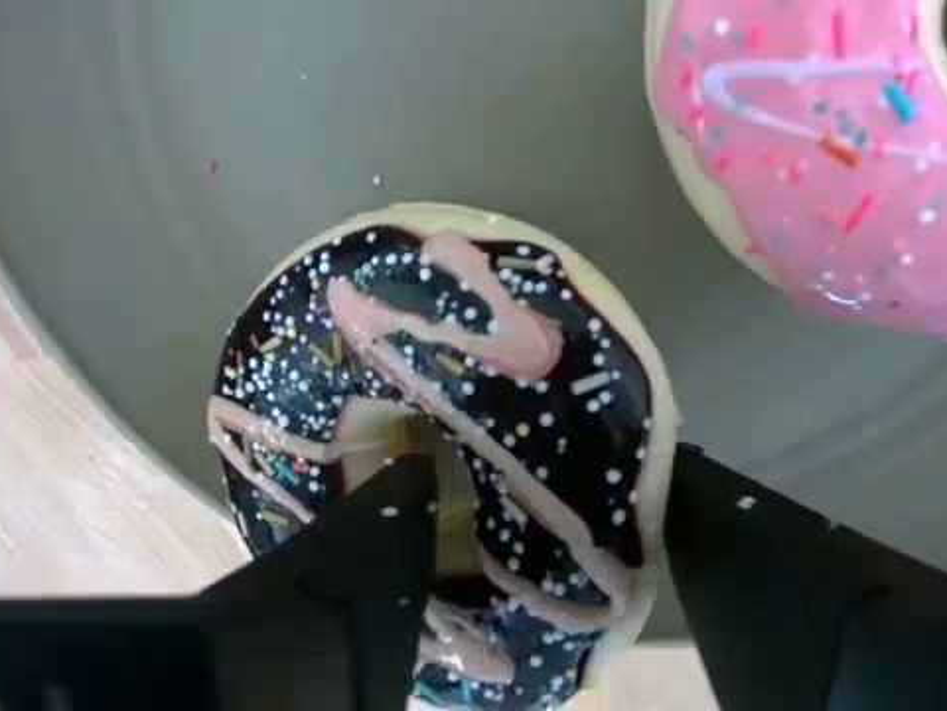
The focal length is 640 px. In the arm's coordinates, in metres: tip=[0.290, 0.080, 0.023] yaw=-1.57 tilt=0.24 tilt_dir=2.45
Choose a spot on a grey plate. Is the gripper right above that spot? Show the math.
Grey plate: pixel (109, 178)
Going straight down, the gripper lands at: (549, 466)
Error right in the image ≈ -0.081 m
Error up in the image ≈ 0.042 m
Image right, in the arm's axes = (cos(yaw), sin(yaw)) = (cos(-1.57), sin(-1.57)) = (0.001, -1.000)
Image up, in the arm's axes = (-sin(yaw), cos(yaw)) = (1.000, 0.001)
Move = error right · image right + error up · image up = -0.081 · (0.001, -1.000) + 0.042 · (1.000, 0.001) = (0.042, 0.081) m
Goal = tip + move = (0.290, 0.080) + (0.042, 0.081) = (0.332, 0.161) m
Length of the move = √(0.042² + 0.081²) = 0.091 m
Lined up (within 0.02 m)? 0.091 ≥ 0.02, so no
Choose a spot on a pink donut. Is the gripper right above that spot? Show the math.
Pink donut: pixel (878, 137)
Going straight down, the gripper lands at: (549, 466)
Error right in the image ≈ 0.031 m
Error up in the image ≈ 0.059 m
Image right, in the arm's axes = (cos(yaw), sin(yaw)) = (cos(-1.57), sin(-1.57)) = (0.001, -1.000)
Image up, in the arm's axes = (-sin(yaw), cos(yaw)) = (1.000, 0.001)
Move = error right · image right + error up · image up = 0.031 · (0.001, -1.000) + 0.059 · (1.000, 0.001) = (0.059, -0.031) m
Goal = tip + move = (0.290, 0.080) + (0.059, -0.031) = (0.349, 0.049) m
Length of the move = √(0.059² + (-0.031)²) = 0.067 m
Lined up (within 0.02 m)? 0.067 ≥ 0.02, so no
